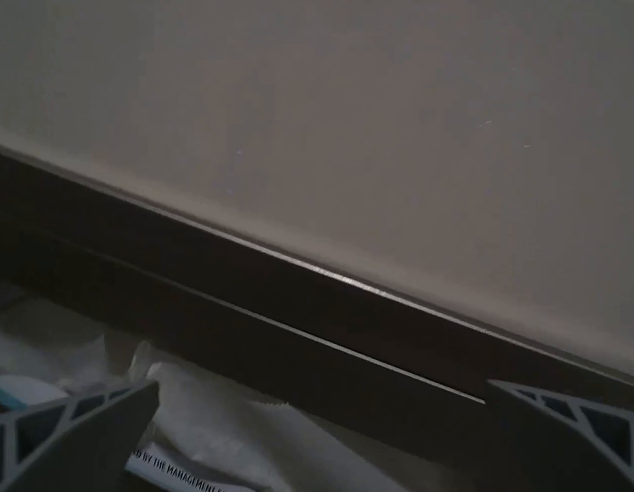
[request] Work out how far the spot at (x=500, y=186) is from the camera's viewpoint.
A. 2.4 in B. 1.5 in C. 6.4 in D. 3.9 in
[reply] C
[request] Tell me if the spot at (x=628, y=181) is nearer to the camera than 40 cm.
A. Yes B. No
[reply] A
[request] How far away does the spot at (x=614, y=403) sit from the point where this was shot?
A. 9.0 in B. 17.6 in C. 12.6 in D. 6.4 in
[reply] D
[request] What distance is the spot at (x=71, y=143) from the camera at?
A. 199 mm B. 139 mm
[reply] A
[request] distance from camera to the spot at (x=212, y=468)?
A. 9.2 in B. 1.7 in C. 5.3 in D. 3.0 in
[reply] A
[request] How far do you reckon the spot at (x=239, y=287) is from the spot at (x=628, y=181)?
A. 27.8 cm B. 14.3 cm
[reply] B
